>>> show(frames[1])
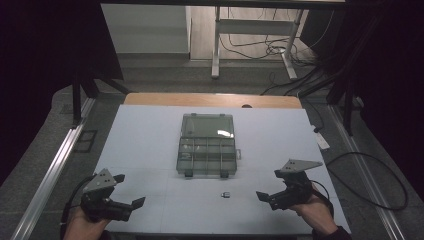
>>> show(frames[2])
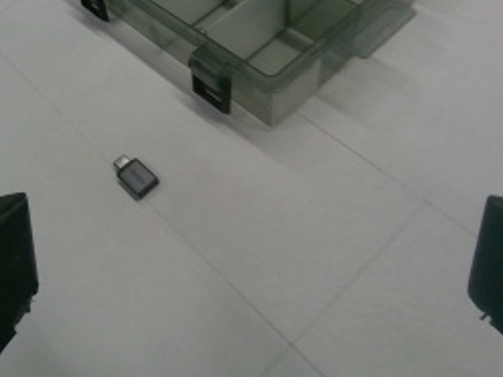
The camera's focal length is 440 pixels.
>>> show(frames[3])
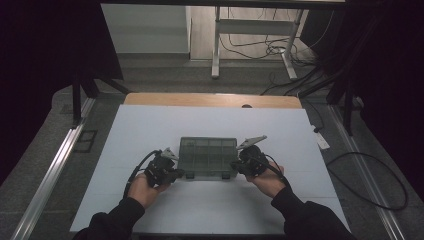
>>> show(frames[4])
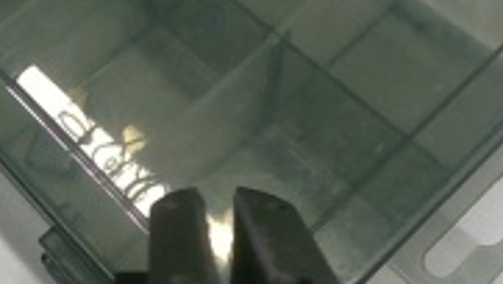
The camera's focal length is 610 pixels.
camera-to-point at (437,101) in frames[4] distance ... 132 millimetres
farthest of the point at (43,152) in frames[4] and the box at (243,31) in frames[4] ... The box at (243,31) in frames[4]
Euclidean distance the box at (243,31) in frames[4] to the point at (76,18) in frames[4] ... 45 millimetres
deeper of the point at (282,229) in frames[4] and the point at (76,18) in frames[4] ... The point at (76,18) in frames[4]
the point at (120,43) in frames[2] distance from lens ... 281 millimetres
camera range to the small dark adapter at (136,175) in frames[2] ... 224 millimetres
